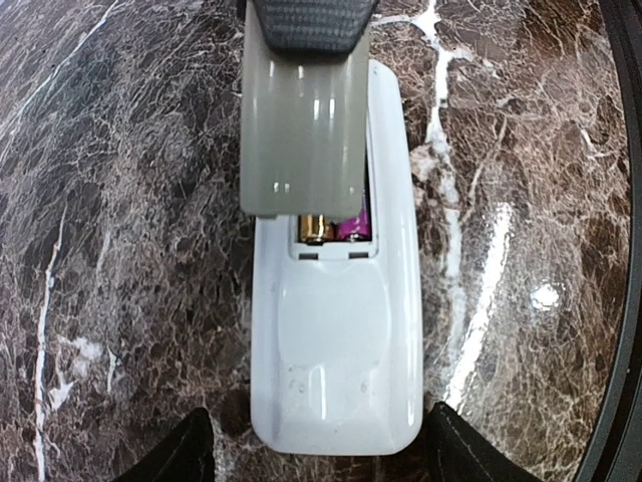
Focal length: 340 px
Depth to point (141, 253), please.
Looks like 123 millimeters.
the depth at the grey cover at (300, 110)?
Maybe 58 millimeters.
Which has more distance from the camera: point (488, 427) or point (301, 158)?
I'd go with point (488, 427).
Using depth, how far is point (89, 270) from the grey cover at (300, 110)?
My estimate is 118 millimeters.
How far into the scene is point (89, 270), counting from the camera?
The depth is 124 millimeters.
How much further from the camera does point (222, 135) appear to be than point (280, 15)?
It's 84 millimeters farther away.
